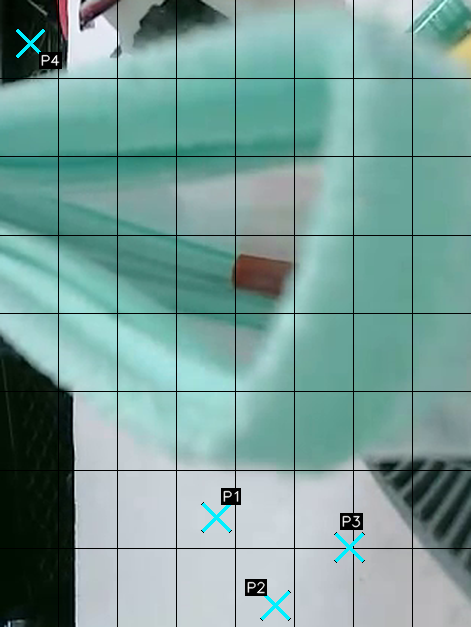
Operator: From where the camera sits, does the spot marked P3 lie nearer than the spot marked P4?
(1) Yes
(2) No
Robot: (1)
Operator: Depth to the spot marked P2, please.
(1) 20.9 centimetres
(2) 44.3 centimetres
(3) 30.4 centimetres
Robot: (3)
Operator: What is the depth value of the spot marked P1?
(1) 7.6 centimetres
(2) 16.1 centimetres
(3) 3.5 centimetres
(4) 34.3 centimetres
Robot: (4)
